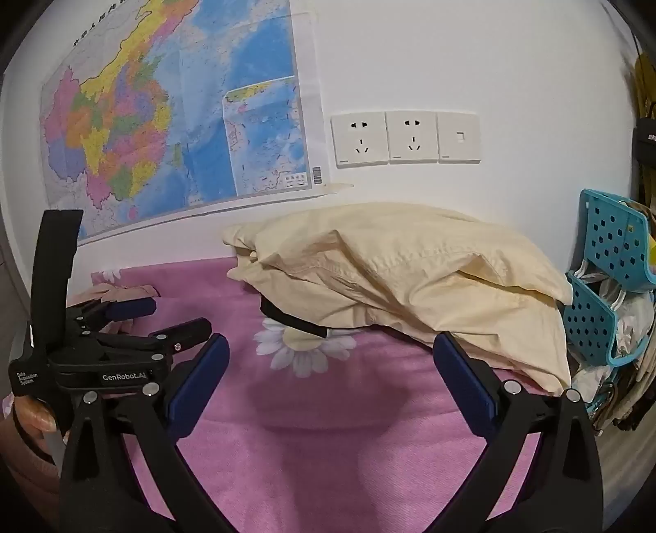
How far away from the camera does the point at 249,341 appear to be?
289 millimetres

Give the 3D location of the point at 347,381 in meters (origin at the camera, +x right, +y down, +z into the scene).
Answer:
(0.018, 0.103, 0.223)

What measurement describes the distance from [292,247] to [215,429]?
19.8 cm

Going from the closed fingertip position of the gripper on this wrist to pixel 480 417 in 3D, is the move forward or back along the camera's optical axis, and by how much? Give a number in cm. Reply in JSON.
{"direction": "back", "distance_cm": 6.4}

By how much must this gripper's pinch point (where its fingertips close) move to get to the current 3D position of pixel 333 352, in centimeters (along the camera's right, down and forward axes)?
(0.5, 4.9, 13.1)

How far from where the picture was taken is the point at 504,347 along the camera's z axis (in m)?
0.16

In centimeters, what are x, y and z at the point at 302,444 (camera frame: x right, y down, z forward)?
(-2.0, 13.8, 16.8)

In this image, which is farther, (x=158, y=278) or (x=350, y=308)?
(x=158, y=278)

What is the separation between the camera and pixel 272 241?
31.0 cm

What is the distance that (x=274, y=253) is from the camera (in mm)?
283

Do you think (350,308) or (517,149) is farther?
(517,149)

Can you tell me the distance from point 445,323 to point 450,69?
394 millimetres

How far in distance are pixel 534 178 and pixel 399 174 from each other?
0.28 meters

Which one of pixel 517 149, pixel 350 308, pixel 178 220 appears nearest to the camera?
pixel 350 308

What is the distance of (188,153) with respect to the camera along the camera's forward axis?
363mm

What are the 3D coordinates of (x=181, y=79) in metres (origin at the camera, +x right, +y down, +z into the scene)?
(-0.262, -0.341, 0.295)

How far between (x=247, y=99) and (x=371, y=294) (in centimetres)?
35.4

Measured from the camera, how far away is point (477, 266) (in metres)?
0.18

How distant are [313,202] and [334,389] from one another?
292 millimetres

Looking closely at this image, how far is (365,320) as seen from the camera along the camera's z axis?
251mm

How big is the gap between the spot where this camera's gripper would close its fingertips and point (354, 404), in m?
0.11

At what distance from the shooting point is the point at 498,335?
0.553ft

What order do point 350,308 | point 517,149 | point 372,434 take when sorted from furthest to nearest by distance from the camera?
point 517,149 → point 350,308 → point 372,434

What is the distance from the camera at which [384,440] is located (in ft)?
0.54

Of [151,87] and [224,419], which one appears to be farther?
[151,87]

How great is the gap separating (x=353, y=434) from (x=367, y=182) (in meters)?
0.35

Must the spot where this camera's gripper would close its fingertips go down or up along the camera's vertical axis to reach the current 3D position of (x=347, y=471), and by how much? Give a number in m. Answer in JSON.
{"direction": "down", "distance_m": 0.111}
